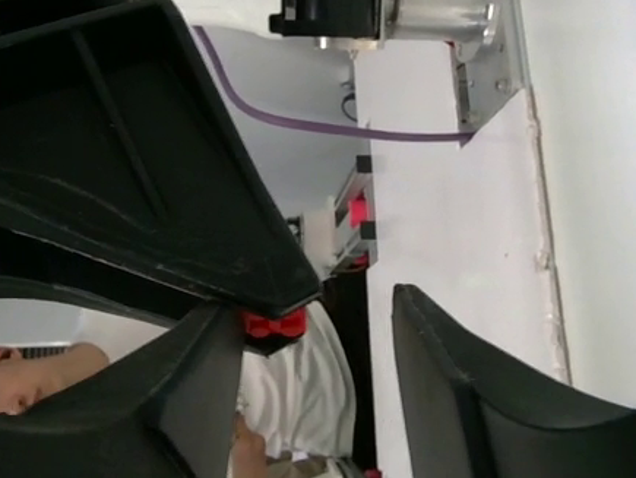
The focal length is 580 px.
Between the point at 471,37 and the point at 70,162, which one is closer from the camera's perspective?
the point at 70,162

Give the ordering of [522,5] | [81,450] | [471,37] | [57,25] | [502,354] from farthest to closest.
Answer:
[471,37], [522,5], [57,25], [502,354], [81,450]

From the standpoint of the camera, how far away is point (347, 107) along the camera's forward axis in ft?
4.71

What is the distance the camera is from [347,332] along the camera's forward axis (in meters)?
1.18

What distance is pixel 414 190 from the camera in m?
0.67

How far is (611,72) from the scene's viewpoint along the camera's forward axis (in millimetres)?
303

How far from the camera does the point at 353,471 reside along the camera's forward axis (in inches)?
43.29

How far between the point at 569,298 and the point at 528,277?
0.147 feet

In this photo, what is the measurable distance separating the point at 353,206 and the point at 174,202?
90.0 centimetres

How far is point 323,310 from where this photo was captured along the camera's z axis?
125.6 centimetres

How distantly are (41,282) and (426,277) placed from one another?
526mm

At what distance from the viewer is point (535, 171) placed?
0.38 metres

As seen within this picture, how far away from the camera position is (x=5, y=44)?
0.12 metres

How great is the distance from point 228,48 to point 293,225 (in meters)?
0.44

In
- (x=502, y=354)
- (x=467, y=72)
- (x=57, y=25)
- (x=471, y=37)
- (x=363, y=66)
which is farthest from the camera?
(x=363, y=66)

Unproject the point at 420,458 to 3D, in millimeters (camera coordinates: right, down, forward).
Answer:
(20, 42, 113)

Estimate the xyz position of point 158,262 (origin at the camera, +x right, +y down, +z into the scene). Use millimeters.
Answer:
(-33, 5, 121)

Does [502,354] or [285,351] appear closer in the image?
[502,354]

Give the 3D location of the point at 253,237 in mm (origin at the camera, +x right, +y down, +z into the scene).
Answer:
(-14, 0, 127)

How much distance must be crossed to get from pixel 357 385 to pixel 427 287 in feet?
1.93

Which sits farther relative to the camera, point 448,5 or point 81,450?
point 448,5

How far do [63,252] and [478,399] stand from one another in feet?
0.40

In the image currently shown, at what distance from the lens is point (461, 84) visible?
19.67 inches
